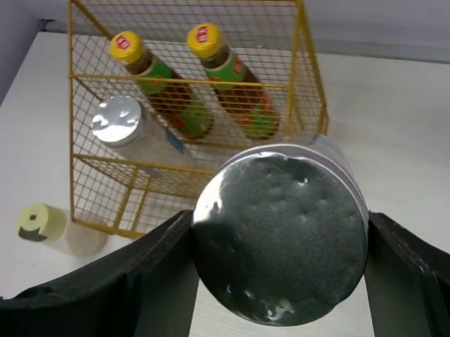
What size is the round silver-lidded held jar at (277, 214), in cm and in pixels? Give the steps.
Actual size ~ 5.8 cm
Edge pixels: (266, 144), (295, 325)
Apparent size = sqrt((295 - 266)**2 + (325 - 144)**2) = 183 px
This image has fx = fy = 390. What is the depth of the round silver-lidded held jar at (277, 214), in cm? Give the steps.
Depth = focal length * actual size / apparent size = 390 * 5.8 / 183 = 12.4 cm
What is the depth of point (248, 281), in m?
0.12
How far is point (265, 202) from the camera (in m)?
0.12
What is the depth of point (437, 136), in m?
0.51
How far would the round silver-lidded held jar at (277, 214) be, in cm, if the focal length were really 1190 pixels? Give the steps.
Depth = focal length * actual size / apparent size = 1190 * 5.8 / 183 = 37.7 cm
